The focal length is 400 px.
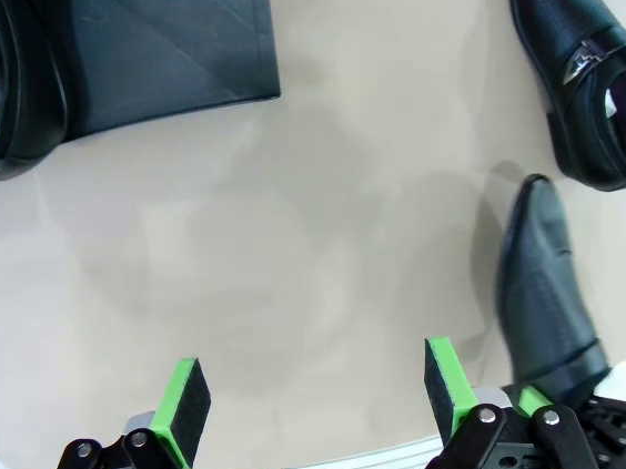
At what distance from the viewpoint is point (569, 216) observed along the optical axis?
1.196 ft

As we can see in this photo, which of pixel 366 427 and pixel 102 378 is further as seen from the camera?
pixel 366 427

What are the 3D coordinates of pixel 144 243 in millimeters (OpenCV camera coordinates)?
(-142, 7, 322)

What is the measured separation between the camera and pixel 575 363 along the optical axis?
26.2 cm

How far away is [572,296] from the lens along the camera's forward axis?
0.913ft

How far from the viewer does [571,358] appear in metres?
0.27

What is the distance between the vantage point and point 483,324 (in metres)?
0.38

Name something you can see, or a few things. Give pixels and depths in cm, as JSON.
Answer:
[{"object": "stand", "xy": [163, 38], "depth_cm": 21.9}]

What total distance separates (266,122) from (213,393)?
0.26 m

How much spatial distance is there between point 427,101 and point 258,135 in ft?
0.47

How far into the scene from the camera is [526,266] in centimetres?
28.9

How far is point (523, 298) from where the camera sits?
0.29 metres

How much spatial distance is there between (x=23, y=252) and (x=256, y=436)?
11.83 inches

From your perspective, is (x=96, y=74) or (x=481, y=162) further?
(x=481, y=162)

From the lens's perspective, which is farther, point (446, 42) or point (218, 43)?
point (446, 42)

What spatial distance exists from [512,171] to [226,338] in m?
0.31

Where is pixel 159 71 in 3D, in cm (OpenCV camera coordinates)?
(-9.7, -10.4, 22.9)

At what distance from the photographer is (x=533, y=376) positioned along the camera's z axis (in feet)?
0.94
